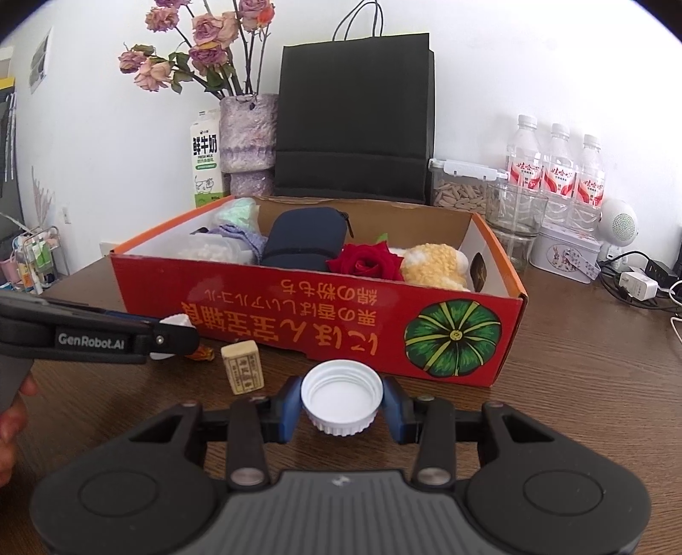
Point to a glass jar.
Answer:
[516,222]

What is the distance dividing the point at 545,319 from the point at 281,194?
45.2cm

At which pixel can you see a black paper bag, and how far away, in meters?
(353,115), 0.422 meters

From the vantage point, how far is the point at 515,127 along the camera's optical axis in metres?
0.42

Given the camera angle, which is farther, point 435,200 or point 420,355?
point 435,200

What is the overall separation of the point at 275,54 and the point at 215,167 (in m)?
0.27

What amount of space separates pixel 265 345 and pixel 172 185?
2.489 feet

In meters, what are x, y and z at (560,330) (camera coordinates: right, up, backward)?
(0.219, -0.022, -0.263)

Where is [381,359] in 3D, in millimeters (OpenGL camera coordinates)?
(26, -33, -207)

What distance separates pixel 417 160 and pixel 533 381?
0.34 m

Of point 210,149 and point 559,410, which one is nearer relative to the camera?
point 559,410

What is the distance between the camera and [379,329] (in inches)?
7.68

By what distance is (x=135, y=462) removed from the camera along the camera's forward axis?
5.2 cm

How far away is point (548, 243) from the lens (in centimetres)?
38.1

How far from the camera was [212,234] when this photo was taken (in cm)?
24.9

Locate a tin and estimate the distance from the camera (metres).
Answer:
(562, 255), 0.376 metres

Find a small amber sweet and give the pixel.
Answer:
[202,353]

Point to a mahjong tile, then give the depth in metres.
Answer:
[242,366], 0.186 metres

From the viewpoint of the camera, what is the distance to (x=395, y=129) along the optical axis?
0.41 m

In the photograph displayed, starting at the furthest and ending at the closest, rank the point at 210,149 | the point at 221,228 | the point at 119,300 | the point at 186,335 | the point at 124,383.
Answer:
the point at 210,149 → the point at 119,300 → the point at 221,228 → the point at 124,383 → the point at 186,335

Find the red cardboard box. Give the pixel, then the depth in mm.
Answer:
(298, 316), 205 mm

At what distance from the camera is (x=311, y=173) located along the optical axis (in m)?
0.49

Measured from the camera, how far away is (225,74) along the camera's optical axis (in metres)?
0.43
